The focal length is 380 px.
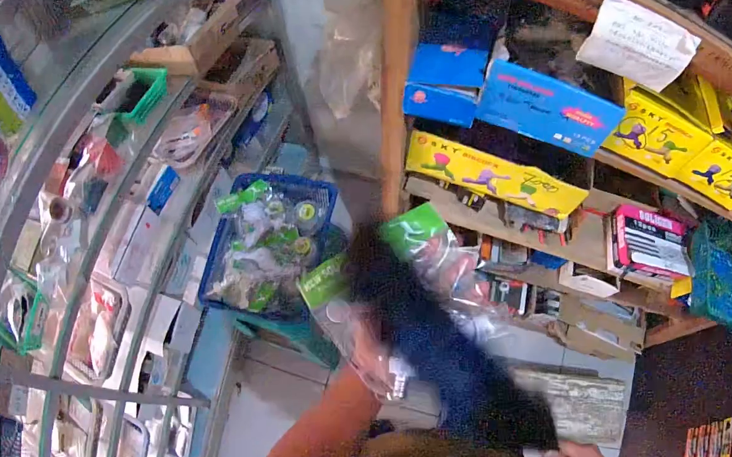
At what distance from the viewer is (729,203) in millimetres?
421

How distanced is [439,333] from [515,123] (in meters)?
0.323

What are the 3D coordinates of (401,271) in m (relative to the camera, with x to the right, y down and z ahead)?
(0.036, 0.043, 0.382)

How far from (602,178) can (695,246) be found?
0.283m

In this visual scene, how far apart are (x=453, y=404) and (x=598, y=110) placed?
1.298 ft

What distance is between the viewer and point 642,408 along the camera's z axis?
960 mm

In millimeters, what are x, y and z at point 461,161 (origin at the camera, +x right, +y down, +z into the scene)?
(161, -119, 641)

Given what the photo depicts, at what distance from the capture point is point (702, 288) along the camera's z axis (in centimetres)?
57.0

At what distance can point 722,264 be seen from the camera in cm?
58.2

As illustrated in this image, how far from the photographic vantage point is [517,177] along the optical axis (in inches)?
23.66

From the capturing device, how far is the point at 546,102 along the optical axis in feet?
1.433

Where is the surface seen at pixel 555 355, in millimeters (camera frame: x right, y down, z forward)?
(672, 450, 1184)

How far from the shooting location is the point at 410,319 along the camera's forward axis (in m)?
0.368

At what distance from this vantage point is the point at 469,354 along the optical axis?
354 millimetres

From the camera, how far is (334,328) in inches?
14.42

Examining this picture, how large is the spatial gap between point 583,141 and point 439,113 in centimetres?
20.7
